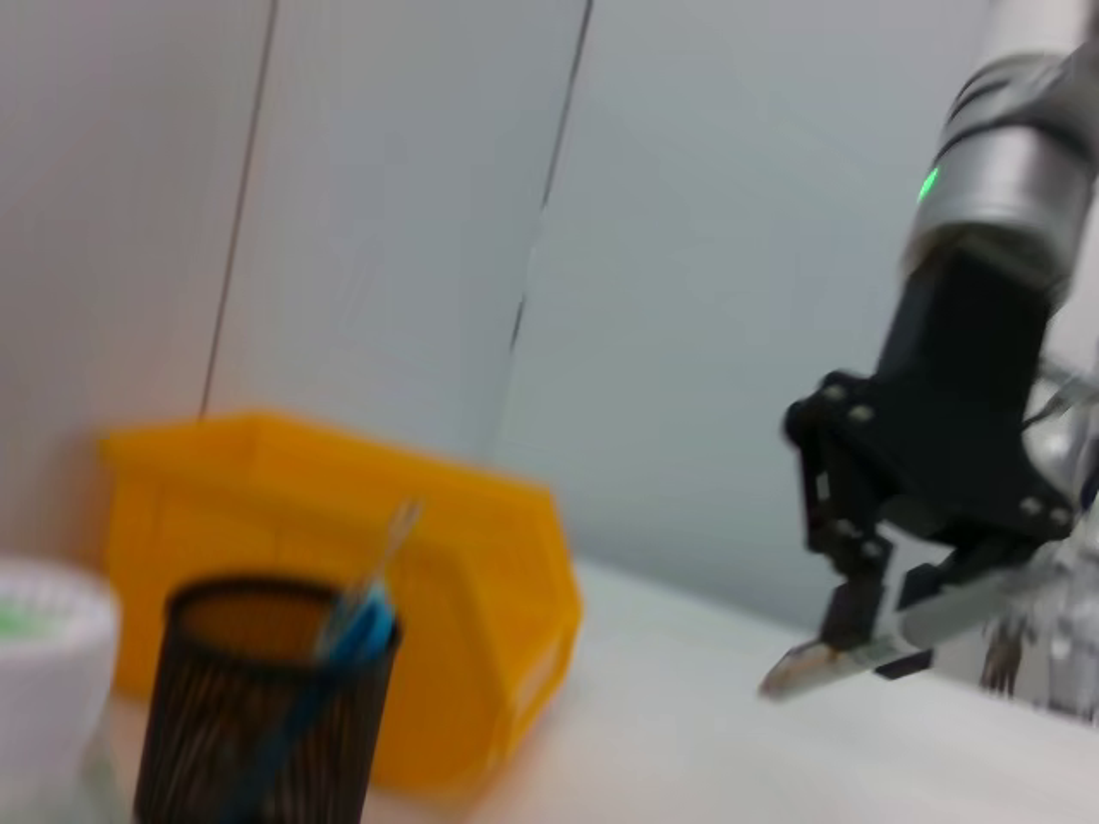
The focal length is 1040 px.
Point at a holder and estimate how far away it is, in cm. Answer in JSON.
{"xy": [260, 723], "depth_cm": 33.5}
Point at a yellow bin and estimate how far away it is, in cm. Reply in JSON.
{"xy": [464, 627], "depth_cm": 45.2}
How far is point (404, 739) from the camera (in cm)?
47.1
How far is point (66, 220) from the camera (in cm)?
46.4
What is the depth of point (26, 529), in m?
0.488
